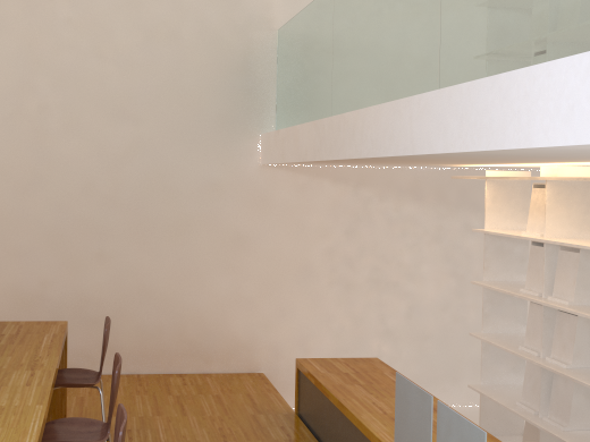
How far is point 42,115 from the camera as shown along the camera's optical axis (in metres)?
7.10

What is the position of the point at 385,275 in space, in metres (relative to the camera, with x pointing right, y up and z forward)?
(0.68, -0.41, 7.63)

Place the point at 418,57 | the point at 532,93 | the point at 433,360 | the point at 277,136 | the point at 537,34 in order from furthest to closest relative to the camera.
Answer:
the point at 433,360, the point at 277,136, the point at 418,57, the point at 537,34, the point at 532,93

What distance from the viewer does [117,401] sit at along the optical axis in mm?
6410

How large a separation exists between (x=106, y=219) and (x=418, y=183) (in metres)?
2.35

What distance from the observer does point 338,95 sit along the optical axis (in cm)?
545

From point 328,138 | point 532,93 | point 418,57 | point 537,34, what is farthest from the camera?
point 328,138

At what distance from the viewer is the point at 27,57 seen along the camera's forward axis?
707 centimetres

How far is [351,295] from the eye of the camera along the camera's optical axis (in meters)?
7.59

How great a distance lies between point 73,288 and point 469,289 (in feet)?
9.79

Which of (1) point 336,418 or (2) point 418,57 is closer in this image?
(2) point 418,57

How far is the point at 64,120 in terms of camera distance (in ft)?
23.4

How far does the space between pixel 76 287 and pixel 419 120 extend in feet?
13.6

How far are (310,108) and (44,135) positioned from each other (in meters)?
2.10

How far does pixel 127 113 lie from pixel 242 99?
844 millimetres

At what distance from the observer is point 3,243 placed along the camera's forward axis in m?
7.10

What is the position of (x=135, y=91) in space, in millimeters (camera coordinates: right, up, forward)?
(-1153, 939, 7220)

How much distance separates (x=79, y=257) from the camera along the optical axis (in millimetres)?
7201

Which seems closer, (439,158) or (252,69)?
(439,158)

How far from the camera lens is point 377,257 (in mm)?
7615

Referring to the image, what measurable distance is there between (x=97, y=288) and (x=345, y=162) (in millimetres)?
2349

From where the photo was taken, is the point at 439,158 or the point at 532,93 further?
the point at 439,158

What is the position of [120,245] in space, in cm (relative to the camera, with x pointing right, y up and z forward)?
(-126, -18, 725)
